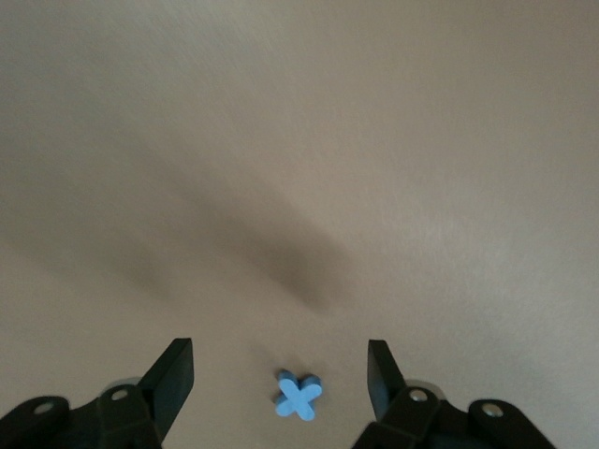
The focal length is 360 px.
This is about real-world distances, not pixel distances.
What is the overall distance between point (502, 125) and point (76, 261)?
233 mm

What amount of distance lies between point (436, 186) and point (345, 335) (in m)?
0.094

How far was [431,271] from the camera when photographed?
0.636 ft

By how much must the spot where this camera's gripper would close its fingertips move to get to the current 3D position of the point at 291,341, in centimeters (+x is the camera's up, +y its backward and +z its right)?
(-0.1, -3.9, 0.4)

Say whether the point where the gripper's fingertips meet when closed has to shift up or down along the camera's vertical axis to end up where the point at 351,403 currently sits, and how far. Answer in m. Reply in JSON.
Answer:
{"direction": "down", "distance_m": 0.040}

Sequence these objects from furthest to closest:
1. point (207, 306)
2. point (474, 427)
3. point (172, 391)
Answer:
point (207, 306), point (172, 391), point (474, 427)

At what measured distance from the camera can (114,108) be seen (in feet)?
0.592

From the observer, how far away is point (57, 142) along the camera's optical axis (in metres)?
0.184

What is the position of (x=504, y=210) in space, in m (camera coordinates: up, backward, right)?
(0.009, -0.187, 0.105)

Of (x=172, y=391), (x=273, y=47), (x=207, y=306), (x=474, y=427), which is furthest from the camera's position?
(x=207, y=306)

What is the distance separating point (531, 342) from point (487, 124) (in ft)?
0.403

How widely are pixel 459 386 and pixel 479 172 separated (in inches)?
4.78

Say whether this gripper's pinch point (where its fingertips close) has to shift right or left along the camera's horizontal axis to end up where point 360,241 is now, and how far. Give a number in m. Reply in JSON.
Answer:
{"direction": "right", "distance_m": 0.041}

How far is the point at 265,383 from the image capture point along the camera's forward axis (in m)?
0.208

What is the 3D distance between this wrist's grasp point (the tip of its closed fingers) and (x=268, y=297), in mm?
43

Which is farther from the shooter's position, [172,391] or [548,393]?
[548,393]

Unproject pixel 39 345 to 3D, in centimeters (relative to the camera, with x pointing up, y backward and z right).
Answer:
(-6.7, -20.6, -15.0)

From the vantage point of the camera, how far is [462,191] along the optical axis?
18.5 cm

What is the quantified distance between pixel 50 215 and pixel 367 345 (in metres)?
0.186

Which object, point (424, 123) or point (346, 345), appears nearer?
point (424, 123)

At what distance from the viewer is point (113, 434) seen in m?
0.085

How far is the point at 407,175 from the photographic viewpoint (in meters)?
0.185

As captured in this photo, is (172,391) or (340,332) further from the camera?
(340,332)

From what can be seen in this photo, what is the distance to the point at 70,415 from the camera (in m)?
0.105

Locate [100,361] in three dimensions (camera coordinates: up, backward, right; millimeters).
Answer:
(-77, -207, -116)

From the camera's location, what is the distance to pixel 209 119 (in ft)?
0.593
